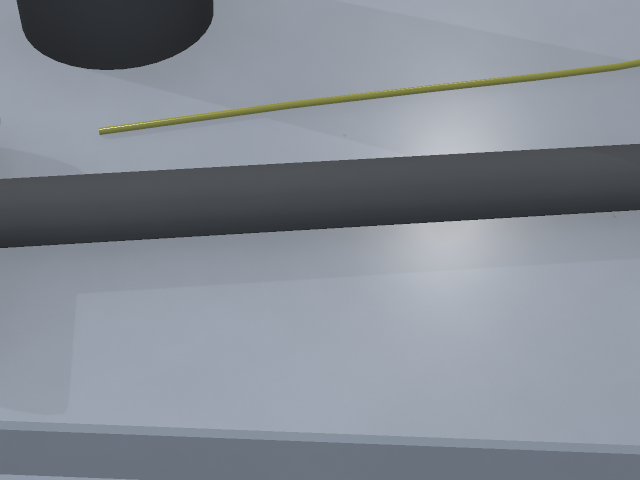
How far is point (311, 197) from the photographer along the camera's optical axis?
0.400 meters

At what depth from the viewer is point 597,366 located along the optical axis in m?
0.375

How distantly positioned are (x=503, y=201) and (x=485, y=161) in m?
0.016

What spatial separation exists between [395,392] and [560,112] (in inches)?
6.50

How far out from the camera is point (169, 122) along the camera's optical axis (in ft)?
1.505

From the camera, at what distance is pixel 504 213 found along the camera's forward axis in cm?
41.2

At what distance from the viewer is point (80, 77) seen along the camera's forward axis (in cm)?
48.3

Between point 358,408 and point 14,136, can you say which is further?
point 14,136

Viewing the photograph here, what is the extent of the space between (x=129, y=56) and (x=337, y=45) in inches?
3.63

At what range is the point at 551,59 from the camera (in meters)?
0.496

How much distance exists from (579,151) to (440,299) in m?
0.078

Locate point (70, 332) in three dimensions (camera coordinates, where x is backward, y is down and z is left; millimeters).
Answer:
(-382, 32, 85)

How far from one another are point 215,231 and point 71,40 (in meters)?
0.130

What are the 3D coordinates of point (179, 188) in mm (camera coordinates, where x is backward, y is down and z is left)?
(-398, -18, 50)

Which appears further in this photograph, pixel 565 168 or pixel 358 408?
pixel 565 168

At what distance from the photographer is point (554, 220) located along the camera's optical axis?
1.391ft

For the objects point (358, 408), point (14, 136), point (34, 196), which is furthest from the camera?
point (14, 136)

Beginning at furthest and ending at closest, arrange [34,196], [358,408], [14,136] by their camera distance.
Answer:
1. [14,136]
2. [34,196]
3. [358,408]

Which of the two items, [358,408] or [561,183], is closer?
[358,408]

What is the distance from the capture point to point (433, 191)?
404mm

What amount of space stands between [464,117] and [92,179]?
6.27 inches

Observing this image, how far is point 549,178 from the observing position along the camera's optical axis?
0.407 meters

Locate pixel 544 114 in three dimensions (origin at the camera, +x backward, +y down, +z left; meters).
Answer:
(-0.469, -0.053, -0.094)
